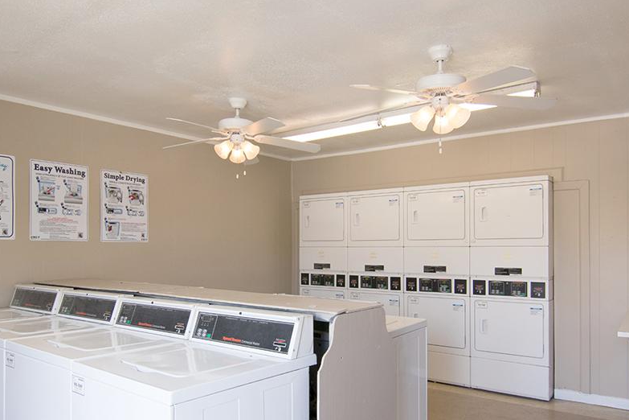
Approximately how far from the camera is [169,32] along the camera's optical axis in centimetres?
269

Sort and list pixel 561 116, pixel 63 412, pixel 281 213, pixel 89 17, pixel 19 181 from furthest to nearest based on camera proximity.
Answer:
pixel 281 213, pixel 561 116, pixel 19 181, pixel 89 17, pixel 63 412

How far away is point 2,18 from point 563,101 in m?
3.81

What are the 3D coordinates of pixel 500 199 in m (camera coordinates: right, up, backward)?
(1.72, 0.09, -4.55)

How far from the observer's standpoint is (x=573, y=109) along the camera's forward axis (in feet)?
13.8

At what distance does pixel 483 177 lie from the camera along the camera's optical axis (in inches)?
195

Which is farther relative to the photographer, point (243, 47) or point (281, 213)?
point (281, 213)

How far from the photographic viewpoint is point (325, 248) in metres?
5.69

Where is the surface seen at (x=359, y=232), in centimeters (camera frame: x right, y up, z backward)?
(50, -26, -543)

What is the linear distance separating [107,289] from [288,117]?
220 cm

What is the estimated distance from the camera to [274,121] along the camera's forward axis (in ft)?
10.7

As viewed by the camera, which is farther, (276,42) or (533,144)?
(533,144)

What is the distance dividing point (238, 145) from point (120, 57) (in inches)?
37.8

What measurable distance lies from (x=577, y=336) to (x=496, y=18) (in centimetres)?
316

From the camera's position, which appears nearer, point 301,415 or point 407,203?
point 301,415

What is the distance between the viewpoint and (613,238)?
4.29 meters

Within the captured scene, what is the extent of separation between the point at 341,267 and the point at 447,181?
150cm

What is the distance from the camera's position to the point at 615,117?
4330 mm

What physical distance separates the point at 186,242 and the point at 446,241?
2.60 metres

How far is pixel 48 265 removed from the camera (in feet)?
12.7

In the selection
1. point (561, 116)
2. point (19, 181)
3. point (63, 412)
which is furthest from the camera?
point (561, 116)

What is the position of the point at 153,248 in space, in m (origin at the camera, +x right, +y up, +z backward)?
(-1.53, -0.37, -4.60)

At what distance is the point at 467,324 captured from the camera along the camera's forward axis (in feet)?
15.3
